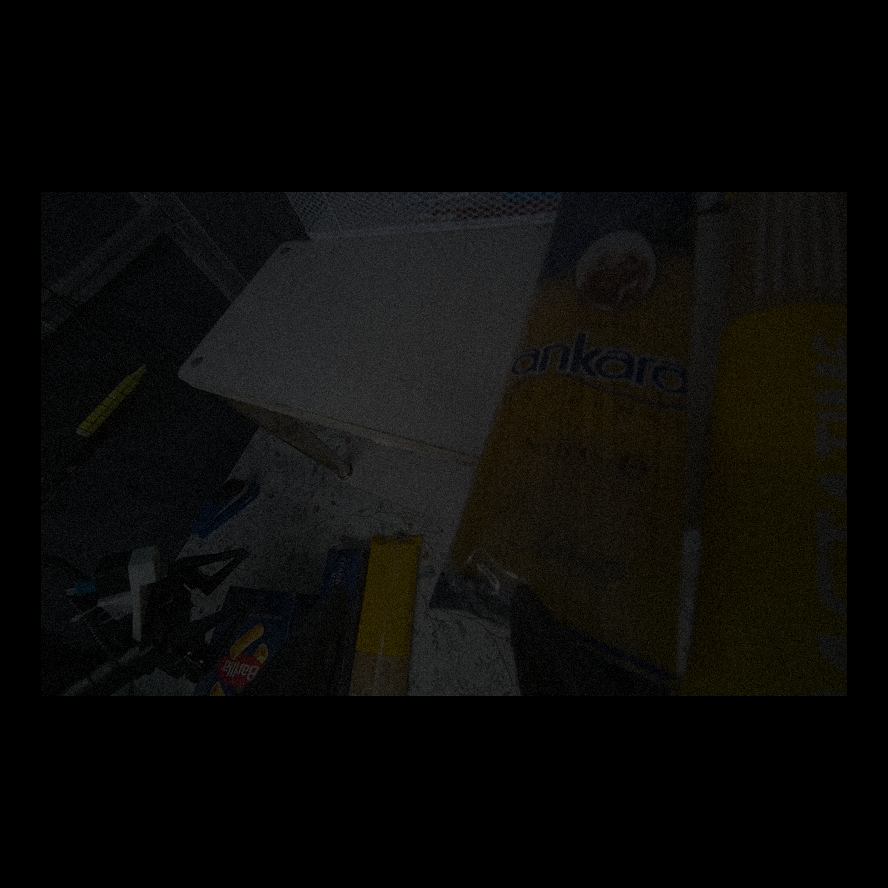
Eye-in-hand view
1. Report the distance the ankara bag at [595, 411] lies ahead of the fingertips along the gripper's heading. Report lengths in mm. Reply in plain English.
Looks like 50 millimetres.
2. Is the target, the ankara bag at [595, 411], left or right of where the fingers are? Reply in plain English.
From what I can see, right.
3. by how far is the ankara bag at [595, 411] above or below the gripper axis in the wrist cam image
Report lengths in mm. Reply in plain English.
43 millimetres up in the tool frame.
